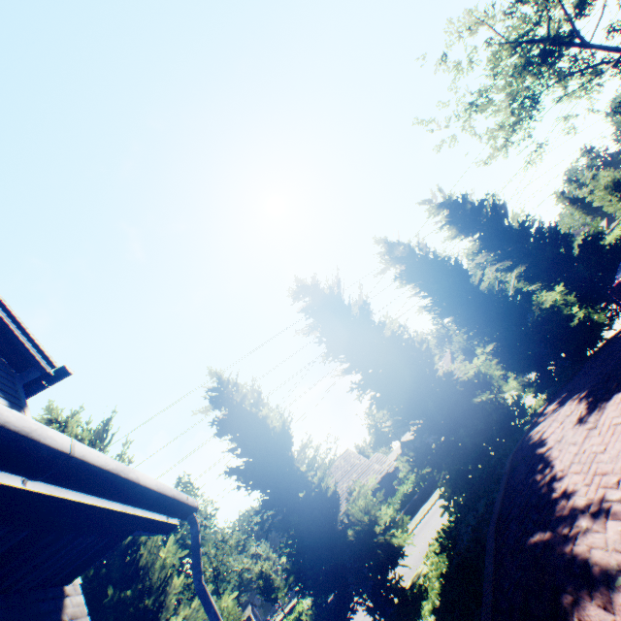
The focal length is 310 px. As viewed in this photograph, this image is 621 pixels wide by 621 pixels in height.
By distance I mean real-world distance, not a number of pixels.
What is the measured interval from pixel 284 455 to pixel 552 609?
8089 millimetres

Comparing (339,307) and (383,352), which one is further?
(339,307)

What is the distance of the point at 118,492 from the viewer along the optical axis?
2453mm

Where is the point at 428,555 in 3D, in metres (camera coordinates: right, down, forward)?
(3.37, 7.00, 8.88)

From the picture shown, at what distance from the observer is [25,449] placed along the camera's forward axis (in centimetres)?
160

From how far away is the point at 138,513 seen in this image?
2959 millimetres

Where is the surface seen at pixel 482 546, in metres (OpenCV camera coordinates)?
(2.83, 3.88, 5.10)

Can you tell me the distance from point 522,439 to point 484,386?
2.46m

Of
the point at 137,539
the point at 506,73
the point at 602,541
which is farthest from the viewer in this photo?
the point at 506,73

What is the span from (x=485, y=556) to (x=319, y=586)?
187 inches

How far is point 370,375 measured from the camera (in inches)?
488

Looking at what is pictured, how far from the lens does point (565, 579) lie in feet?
9.94

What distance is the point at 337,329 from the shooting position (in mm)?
11992

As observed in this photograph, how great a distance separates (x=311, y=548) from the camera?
8547mm

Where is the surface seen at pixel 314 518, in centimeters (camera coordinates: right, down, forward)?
(13, 599, 894)

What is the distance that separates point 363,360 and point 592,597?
10.0 m

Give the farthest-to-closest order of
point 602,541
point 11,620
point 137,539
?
point 137,539 → point 602,541 → point 11,620

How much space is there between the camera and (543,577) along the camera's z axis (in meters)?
3.29

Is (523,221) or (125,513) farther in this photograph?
(523,221)

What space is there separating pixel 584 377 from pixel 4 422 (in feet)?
38.1

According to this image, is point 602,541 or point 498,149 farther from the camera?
point 498,149

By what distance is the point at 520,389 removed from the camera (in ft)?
44.9

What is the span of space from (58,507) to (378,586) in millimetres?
8549
